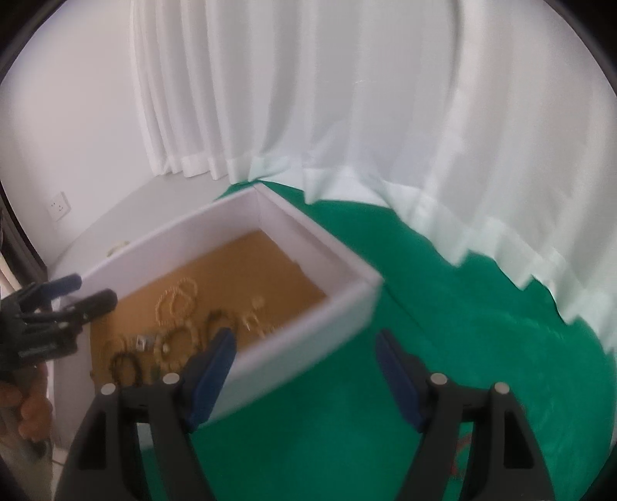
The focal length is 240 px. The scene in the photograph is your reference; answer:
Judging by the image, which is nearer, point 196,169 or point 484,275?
point 484,275

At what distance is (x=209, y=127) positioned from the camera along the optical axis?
2.004 feet

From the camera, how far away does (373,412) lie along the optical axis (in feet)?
0.795

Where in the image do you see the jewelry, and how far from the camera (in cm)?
[177, 305], 36.9 cm

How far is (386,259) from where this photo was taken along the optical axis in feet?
1.379

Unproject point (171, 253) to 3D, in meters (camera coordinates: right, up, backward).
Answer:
(-0.255, 0.025, -0.404)

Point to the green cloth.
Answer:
(444, 308)

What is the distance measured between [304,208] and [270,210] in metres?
0.149

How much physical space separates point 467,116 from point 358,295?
14.60 inches

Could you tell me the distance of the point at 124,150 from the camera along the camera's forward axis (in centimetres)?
69.1

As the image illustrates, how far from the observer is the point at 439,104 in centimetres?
30.5

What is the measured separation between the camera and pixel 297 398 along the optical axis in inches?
10.38

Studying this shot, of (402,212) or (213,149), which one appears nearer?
(402,212)

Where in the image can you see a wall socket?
(59, 206)

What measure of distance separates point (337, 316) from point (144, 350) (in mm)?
309

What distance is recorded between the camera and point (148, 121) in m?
0.679

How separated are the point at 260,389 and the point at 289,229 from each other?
0.248 m

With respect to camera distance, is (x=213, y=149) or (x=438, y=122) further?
(x=213, y=149)

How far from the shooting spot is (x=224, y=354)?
9.5 centimetres

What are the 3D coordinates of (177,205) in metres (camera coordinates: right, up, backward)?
(-0.393, 0.187, -0.646)
